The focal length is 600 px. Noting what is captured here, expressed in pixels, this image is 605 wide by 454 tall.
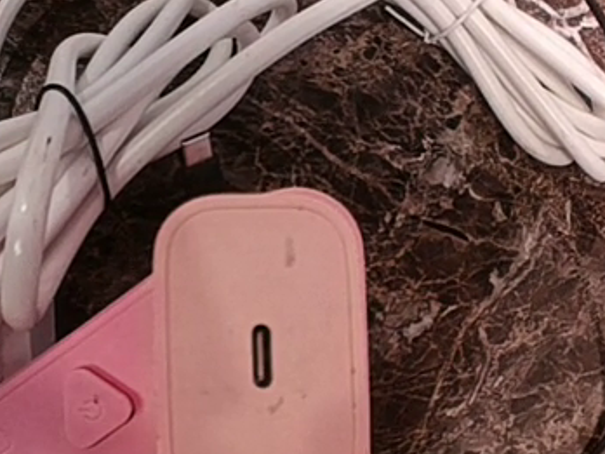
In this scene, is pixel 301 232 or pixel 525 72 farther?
pixel 525 72

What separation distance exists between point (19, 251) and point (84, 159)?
34 mm

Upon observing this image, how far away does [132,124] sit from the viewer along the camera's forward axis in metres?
0.136

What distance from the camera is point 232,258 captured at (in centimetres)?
7.6

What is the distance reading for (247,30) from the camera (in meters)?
0.157

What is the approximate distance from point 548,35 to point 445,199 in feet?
0.212

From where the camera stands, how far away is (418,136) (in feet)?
0.642

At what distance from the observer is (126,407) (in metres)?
0.106

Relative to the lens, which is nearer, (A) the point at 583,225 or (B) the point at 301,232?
(B) the point at 301,232

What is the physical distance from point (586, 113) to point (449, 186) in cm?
5.6

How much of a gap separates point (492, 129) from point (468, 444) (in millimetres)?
108

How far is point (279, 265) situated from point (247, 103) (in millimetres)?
118

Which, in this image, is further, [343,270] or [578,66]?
[578,66]

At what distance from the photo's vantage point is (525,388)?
192 mm

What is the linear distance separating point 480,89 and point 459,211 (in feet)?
0.133

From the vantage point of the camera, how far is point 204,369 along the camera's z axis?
7.3cm

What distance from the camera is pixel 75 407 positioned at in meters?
0.105

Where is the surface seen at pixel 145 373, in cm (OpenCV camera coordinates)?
(-3.0, 2.8, 10.8)

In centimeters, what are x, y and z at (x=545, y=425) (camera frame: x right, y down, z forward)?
(8.7, 6.9, 19.2)

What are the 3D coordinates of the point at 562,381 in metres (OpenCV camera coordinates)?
(0.094, 0.054, 0.195)

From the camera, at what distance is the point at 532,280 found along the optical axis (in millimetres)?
198

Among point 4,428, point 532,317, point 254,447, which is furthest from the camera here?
point 532,317

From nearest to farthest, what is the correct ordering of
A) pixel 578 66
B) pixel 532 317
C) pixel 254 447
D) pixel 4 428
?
pixel 254 447 < pixel 4 428 < pixel 578 66 < pixel 532 317
